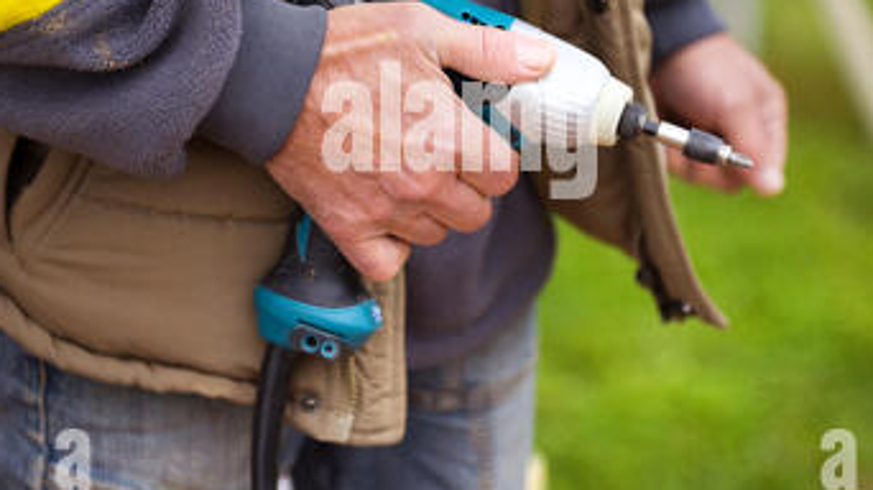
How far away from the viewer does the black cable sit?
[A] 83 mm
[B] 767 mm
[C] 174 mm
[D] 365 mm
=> [B] 767 mm
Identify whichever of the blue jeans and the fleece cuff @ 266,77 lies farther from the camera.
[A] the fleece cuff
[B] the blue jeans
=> [B] the blue jeans
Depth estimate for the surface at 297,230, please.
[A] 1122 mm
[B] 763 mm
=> [B] 763 mm
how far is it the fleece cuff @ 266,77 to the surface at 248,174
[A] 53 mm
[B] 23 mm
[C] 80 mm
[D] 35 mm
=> [C] 80 mm
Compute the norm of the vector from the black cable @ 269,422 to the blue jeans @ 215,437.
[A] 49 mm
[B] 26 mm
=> [A] 49 mm
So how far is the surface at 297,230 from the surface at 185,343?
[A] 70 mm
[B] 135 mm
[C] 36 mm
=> [A] 70 mm
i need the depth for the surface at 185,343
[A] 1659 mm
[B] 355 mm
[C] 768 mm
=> [C] 768 mm
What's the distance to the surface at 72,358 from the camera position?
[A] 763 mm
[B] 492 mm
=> [A] 763 mm
